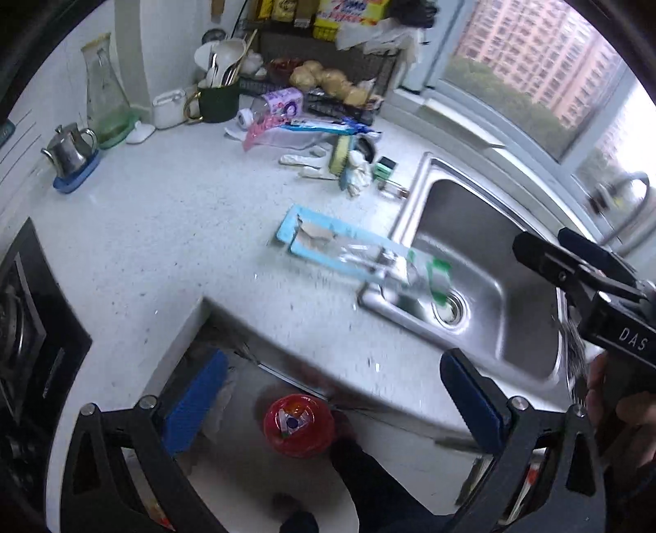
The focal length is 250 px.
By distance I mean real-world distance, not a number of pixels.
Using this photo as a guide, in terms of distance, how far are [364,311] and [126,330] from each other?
0.897 ft

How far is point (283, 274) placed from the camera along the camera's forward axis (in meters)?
0.277

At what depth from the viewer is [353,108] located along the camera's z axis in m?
0.415

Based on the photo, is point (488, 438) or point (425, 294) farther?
point (425, 294)

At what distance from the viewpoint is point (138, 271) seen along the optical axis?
237 millimetres

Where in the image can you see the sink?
(472, 230)

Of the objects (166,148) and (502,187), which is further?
(502,187)

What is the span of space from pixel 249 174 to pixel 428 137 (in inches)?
16.90

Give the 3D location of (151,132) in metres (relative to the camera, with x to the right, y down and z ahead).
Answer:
(-0.355, -0.288, 0.342)

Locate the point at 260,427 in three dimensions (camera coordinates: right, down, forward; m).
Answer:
(-0.260, 0.558, 0.790)

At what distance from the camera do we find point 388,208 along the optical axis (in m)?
0.368

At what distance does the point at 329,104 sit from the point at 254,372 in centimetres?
88.8

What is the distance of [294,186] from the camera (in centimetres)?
34.8

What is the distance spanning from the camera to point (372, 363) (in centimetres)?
25.2

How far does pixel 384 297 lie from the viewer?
0.908ft

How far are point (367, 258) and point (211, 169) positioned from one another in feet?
0.883

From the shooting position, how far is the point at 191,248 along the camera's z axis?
0.267m

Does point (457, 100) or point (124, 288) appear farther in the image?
point (457, 100)
